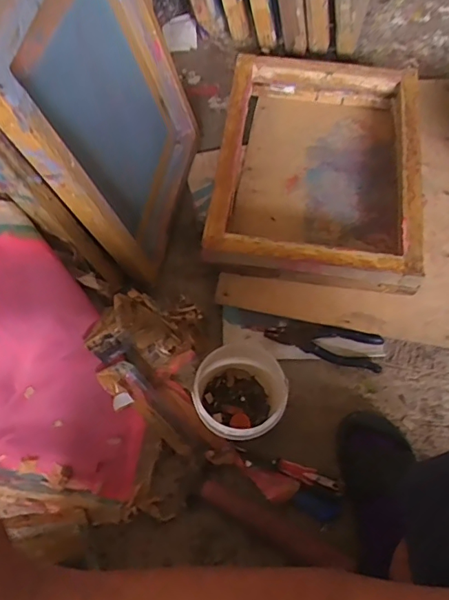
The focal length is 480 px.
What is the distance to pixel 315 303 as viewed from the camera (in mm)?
803

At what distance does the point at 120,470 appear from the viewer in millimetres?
687

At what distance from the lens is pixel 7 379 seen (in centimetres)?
71.0

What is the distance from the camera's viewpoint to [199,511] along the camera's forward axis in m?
0.687

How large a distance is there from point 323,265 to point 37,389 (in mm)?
484

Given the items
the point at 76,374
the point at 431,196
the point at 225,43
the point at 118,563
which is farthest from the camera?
the point at 225,43

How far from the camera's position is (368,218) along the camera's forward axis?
2.868ft

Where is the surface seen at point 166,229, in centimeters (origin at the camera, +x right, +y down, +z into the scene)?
(-10.5, -12.7, 85.5)

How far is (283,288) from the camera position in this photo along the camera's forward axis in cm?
80.2

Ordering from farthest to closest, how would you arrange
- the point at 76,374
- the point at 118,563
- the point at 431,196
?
the point at 431,196
the point at 76,374
the point at 118,563

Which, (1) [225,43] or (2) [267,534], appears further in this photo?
(1) [225,43]

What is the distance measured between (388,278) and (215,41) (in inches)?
25.94

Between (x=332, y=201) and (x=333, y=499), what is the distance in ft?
1.677

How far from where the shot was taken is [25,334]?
2.302 feet

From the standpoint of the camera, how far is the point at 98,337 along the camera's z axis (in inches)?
28.10

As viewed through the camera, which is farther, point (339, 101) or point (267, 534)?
point (339, 101)

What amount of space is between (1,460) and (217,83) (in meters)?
0.839

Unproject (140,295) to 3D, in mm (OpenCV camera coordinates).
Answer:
(-126, -7, 718)

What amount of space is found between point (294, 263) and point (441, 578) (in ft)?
1.530

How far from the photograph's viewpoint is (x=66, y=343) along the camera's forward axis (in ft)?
2.345

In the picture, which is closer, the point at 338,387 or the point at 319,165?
the point at 338,387

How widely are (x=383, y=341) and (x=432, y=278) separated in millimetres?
140

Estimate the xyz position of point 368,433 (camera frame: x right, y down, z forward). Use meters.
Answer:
(0.206, 0.191, 0.681)
